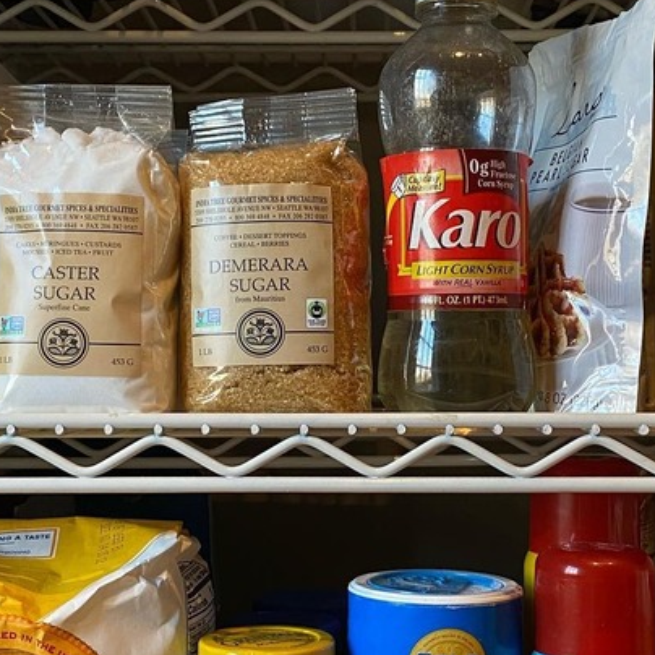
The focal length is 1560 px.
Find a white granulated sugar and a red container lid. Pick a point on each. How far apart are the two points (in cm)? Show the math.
White granulated sugar: pixel (80, 274), depth ≈ 68.7 cm
Red container lid: pixel (586, 509), depth ≈ 72.7 cm
Gap in the image plane ≈ 25.4 cm
Depth gap = 72.7 − 68.7 = 4.0 cm
Straight-line distance = √(gap in the image plane² + depth gap²) = √(25.4² + 4.0²) = 25.7 cm
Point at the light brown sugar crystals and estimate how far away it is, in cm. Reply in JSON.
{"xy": [274, 281], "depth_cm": 68.9}
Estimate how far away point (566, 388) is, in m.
0.727
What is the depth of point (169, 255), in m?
0.712
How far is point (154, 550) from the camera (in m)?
0.706
